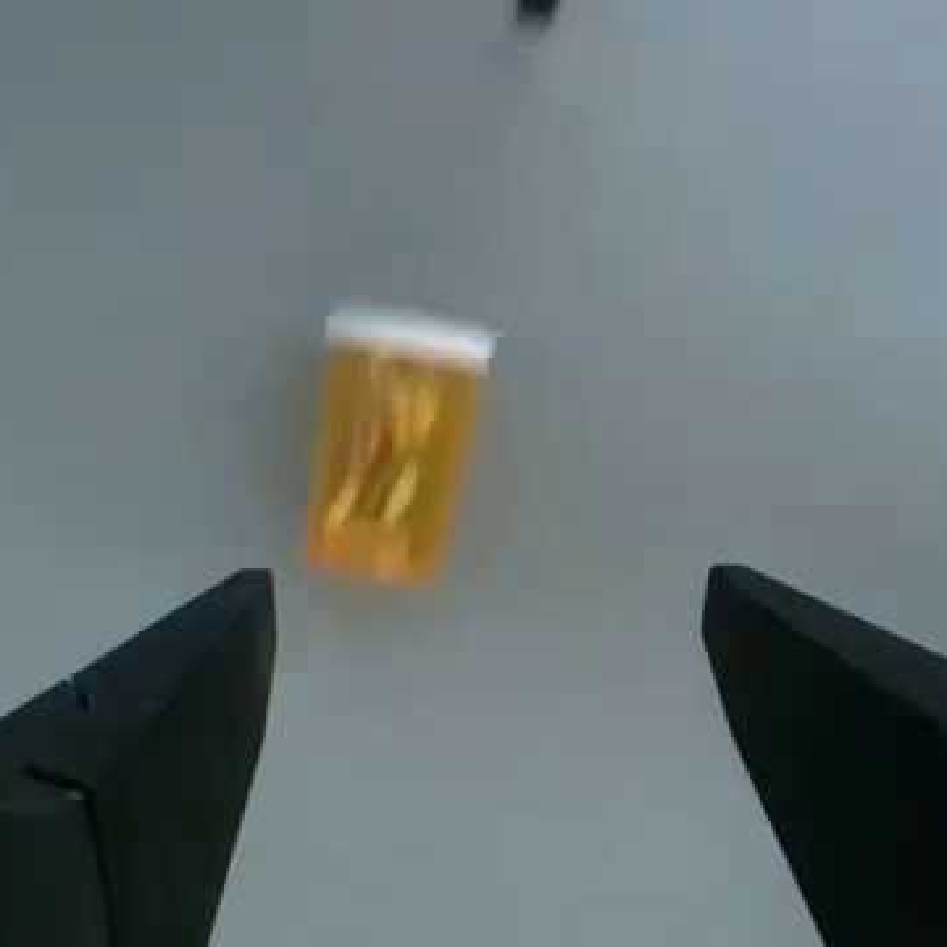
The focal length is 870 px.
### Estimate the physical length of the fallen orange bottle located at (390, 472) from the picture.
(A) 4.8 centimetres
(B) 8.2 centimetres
(B)

